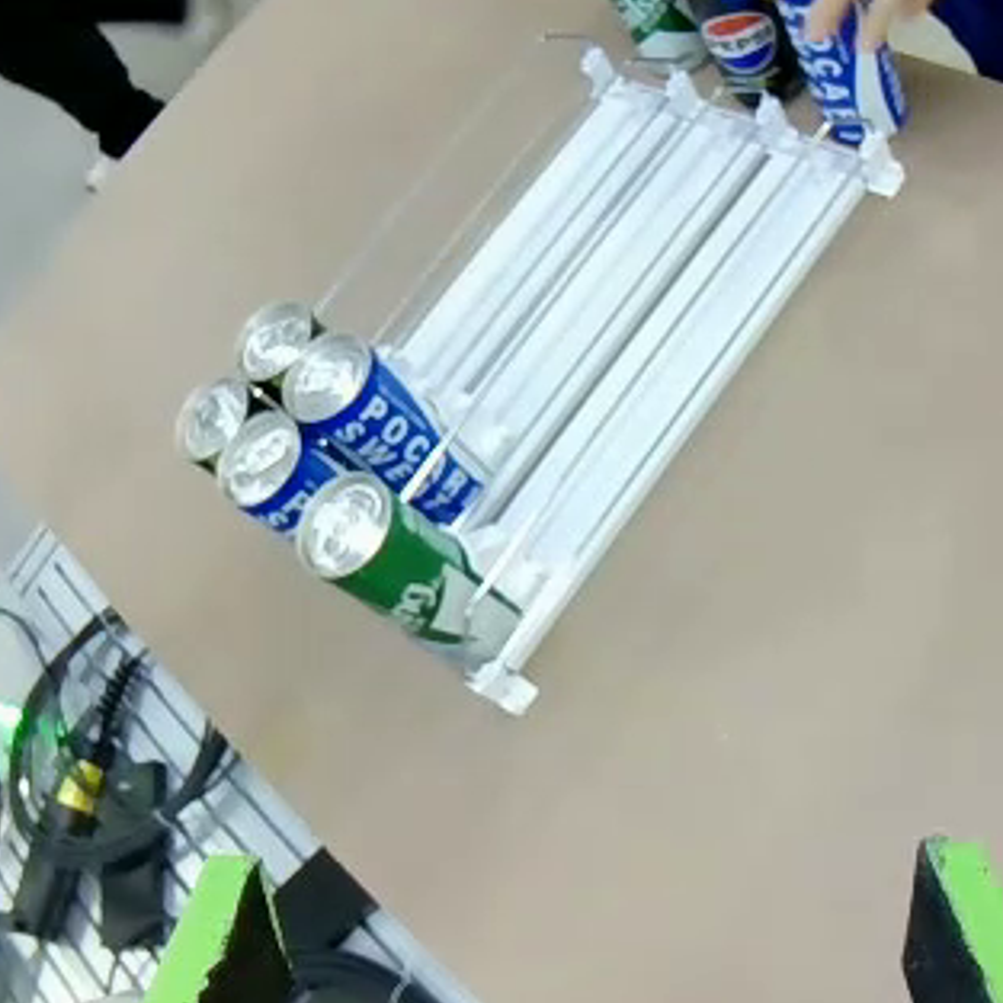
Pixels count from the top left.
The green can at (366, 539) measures 4.8 cm across.
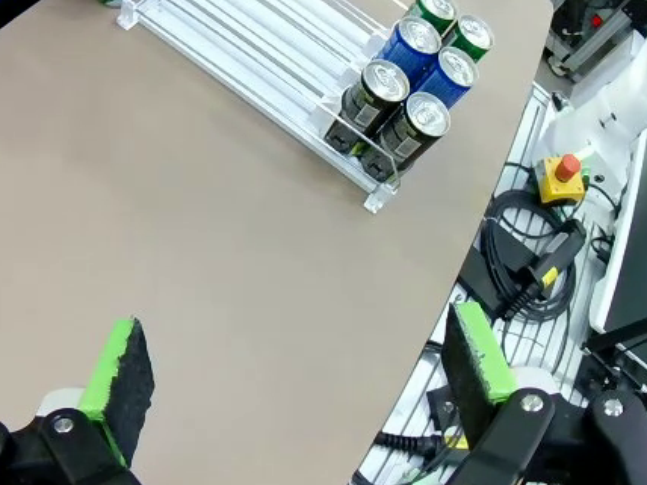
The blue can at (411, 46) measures 5.3 cm across.
